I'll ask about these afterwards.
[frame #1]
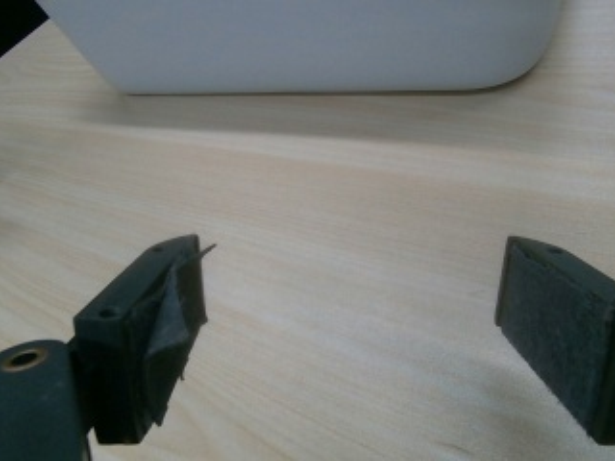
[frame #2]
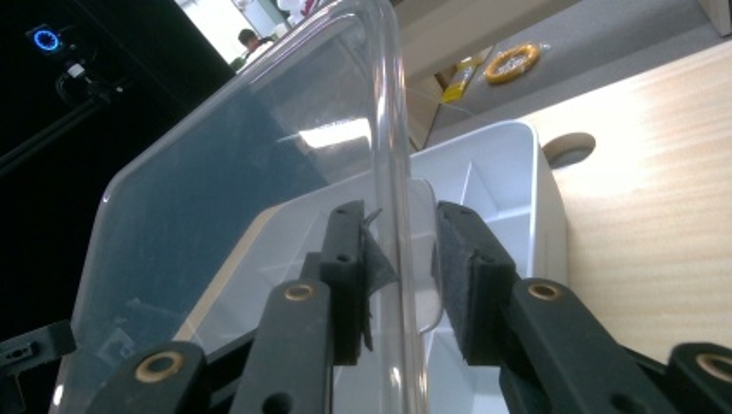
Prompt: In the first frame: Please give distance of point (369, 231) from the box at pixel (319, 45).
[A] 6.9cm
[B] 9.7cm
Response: [B] 9.7cm

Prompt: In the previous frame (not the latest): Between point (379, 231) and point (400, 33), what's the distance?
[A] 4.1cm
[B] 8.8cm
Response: [B] 8.8cm

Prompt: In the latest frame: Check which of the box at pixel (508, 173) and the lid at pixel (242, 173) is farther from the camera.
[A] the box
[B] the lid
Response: [A] the box

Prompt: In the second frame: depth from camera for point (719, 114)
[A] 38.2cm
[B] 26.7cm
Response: [B] 26.7cm

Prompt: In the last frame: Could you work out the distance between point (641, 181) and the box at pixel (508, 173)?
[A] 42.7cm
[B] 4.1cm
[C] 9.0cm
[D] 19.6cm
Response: [C] 9.0cm

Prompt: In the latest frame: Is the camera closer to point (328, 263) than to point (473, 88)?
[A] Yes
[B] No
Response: [A] Yes

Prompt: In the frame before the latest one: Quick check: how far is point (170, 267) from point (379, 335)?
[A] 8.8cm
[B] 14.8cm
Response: [A] 8.8cm

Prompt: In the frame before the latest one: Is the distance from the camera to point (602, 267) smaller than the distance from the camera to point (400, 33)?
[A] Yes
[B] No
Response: [A] Yes

